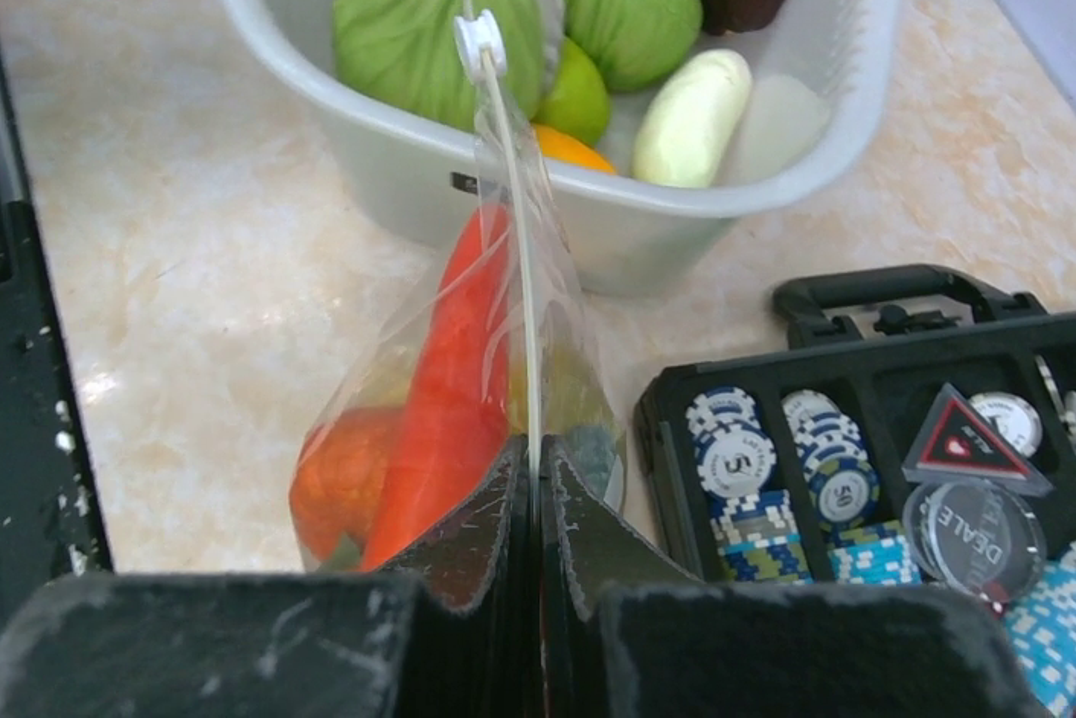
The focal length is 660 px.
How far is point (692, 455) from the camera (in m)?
0.320
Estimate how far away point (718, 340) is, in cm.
39.7
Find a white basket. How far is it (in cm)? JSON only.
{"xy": [642, 226], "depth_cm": 28.4}
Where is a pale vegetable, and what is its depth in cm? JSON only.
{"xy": [700, 101], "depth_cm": 38.4}
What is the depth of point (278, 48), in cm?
24.8
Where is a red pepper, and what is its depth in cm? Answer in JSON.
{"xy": [453, 432], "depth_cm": 16.1}
